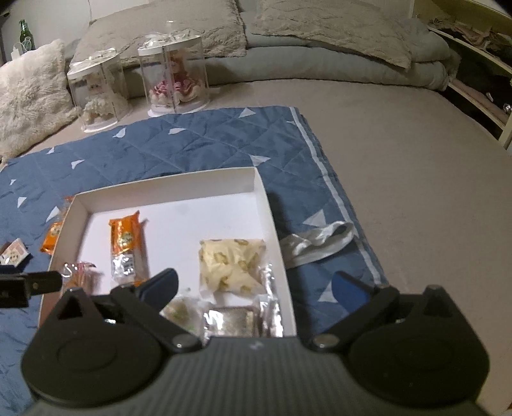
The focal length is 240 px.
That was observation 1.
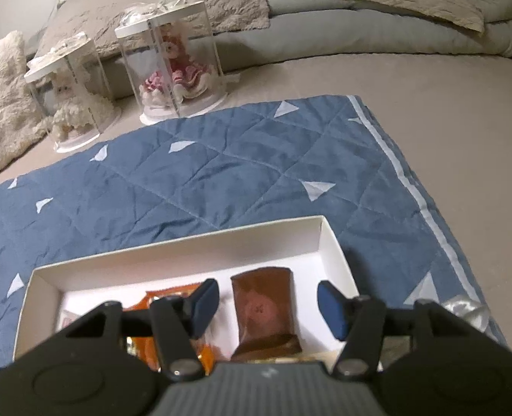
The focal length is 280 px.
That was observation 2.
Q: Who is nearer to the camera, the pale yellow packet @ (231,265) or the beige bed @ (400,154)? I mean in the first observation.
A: pale yellow packet
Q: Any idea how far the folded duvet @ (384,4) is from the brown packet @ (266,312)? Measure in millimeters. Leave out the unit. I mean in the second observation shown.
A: 847
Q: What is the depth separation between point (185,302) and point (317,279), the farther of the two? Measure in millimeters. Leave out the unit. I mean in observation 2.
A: 154
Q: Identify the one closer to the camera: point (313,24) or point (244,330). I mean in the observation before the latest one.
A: point (244,330)
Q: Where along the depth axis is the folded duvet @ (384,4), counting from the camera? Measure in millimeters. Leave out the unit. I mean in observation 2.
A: 593
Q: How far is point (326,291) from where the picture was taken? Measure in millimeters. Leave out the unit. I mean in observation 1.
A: 278
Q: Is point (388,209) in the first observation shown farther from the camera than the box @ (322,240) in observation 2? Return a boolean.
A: True
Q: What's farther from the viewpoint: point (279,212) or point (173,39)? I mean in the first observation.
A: point (173,39)
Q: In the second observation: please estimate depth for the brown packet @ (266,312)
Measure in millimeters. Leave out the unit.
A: 227
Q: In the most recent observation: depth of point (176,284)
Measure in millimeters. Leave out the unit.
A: 266
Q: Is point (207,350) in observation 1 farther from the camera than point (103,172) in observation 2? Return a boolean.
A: False
